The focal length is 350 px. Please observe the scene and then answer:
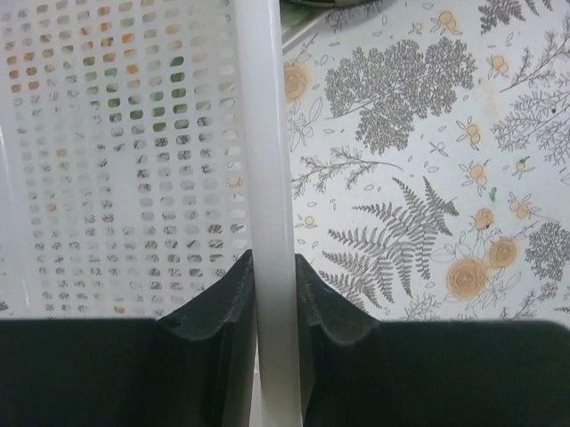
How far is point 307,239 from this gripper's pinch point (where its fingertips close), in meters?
0.155

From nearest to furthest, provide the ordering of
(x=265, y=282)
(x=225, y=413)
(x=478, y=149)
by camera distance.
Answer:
(x=225, y=413), (x=265, y=282), (x=478, y=149)

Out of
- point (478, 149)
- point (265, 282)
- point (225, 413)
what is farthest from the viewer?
point (478, 149)

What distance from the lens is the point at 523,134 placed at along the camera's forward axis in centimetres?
30.8

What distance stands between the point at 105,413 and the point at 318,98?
0.933ft

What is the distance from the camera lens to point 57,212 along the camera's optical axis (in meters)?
0.313

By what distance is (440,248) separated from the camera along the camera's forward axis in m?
0.315

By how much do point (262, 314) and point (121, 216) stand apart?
239mm

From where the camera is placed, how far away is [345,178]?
11.70 inches

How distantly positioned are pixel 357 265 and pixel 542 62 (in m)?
0.239

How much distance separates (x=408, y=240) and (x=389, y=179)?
2.29 inches

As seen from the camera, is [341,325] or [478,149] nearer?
[341,325]

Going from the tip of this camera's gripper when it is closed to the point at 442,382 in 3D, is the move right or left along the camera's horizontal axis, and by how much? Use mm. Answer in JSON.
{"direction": "right", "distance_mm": 16}

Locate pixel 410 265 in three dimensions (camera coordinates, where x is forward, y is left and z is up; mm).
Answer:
(315, -119, -44)

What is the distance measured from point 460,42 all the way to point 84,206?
1.167ft

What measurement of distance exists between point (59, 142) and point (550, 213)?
1.482ft

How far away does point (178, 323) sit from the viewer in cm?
7.4

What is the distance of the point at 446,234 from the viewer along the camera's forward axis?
0.314 meters

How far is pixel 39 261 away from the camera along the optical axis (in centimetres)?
31.9

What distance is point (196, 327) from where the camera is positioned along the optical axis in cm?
7.1

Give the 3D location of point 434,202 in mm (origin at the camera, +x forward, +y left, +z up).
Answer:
(308, -138, 13)

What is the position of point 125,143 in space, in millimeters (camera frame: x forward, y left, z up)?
(301, 133, 63)

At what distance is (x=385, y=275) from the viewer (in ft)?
1.028

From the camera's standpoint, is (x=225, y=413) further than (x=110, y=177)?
No

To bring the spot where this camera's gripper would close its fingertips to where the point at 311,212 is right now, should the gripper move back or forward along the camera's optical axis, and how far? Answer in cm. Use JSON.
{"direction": "forward", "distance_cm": 14.9}

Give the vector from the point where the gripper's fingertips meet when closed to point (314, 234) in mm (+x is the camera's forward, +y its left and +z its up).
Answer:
(152, -33, 3)

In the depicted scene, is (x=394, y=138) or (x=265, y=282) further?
(x=394, y=138)
